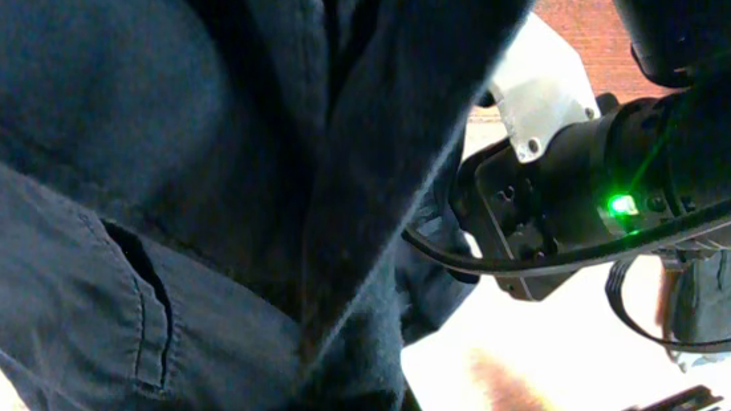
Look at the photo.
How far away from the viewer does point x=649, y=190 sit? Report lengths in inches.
approx. 5.5 inches
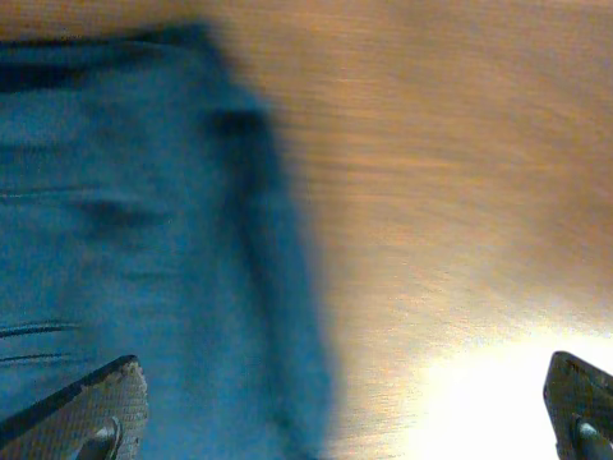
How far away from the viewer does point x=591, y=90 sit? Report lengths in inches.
approx. 8.4 inches
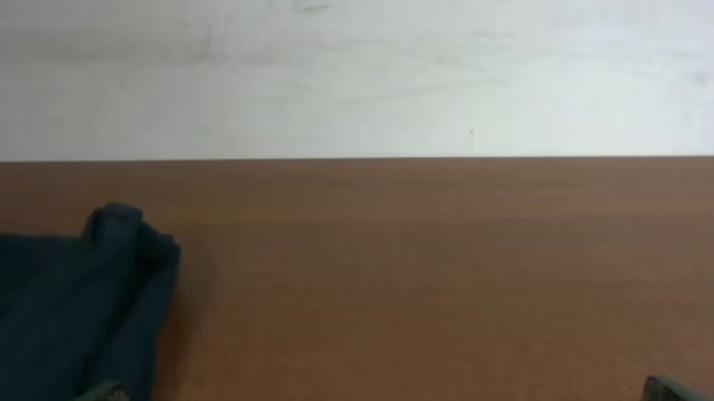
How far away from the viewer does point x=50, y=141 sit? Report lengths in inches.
approx. 24.6 inches
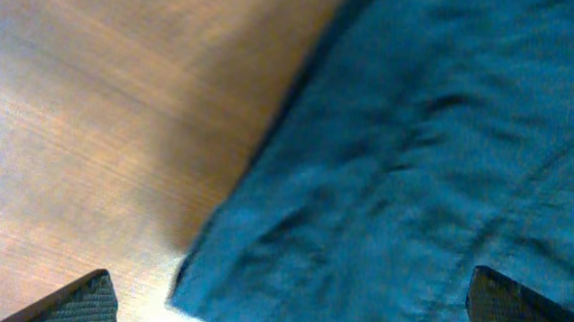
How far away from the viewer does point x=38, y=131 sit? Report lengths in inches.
approx. 4.9 inches
